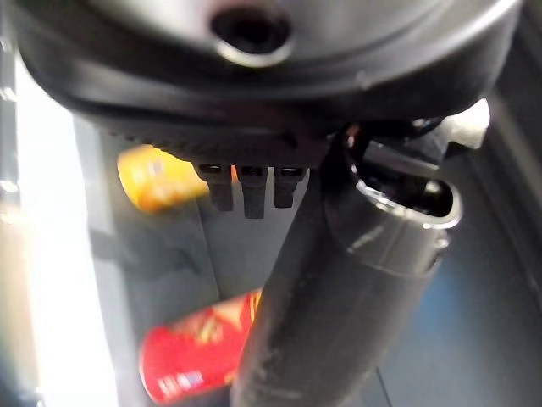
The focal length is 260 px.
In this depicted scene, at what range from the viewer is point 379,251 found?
0.064m

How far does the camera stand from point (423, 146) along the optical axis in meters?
0.067

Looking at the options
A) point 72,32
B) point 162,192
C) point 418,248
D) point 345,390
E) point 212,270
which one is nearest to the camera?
point 72,32

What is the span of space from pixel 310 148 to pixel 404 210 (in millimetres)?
27

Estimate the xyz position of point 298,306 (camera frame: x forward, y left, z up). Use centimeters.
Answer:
(7.9, -0.5, -2.9)

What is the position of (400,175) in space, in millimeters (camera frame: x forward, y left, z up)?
(71, -32, 10)

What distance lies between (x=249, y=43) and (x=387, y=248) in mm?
53

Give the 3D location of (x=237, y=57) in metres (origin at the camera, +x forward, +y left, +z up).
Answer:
(0.044, 0.008, 0.026)

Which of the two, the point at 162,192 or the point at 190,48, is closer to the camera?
the point at 190,48

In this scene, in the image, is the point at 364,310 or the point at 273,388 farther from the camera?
the point at 273,388

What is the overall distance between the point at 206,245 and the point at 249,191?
29.3 centimetres

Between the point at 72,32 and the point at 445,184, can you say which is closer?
the point at 72,32

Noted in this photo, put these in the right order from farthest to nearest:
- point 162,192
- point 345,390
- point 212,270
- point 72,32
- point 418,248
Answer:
point 212,270, point 162,192, point 345,390, point 418,248, point 72,32

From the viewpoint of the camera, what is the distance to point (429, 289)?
15.02 inches

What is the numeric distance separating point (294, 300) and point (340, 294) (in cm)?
1.6

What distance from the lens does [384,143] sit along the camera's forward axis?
0.068m

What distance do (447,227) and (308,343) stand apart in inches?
2.06

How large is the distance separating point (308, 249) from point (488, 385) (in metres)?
0.451

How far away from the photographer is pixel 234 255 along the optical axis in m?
0.430

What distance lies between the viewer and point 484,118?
0.074 metres

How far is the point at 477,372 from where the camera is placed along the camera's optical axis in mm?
354

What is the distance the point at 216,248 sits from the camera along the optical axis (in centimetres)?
43.4

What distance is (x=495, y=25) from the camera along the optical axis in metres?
0.040
